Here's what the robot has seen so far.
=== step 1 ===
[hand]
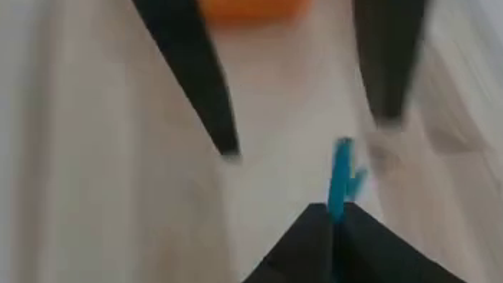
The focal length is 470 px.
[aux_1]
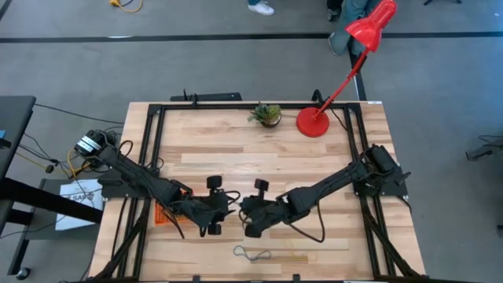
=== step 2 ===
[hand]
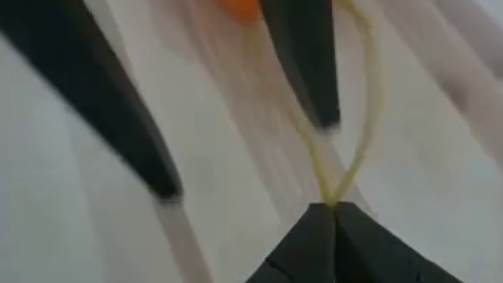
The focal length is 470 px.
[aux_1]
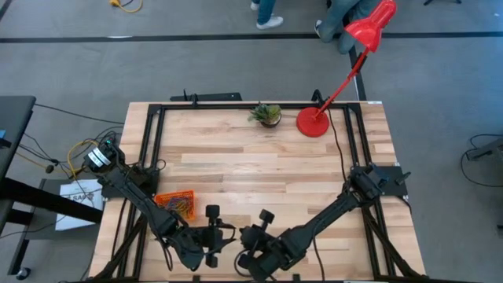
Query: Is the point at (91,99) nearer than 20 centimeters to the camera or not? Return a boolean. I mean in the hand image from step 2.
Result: True
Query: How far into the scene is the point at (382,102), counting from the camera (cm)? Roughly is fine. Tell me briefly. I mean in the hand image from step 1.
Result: Depth: 10 centimeters.
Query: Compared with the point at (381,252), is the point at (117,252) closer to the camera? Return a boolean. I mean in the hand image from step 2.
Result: False
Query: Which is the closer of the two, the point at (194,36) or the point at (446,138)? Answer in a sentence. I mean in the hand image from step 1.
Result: It's the point at (194,36).
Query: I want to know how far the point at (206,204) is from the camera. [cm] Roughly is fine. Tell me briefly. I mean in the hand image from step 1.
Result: Estimated at 25 centimeters.
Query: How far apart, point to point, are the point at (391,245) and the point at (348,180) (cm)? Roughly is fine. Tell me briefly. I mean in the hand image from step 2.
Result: ~18 centimeters
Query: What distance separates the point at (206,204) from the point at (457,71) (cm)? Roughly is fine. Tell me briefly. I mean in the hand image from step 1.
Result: Roughly 20 centimeters in a straight line.
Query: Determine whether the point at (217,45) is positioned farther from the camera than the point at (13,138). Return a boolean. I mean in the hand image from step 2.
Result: True
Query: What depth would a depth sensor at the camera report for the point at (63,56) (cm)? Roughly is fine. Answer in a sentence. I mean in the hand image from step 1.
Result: The point at (63,56) sits about 29 centimeters away.
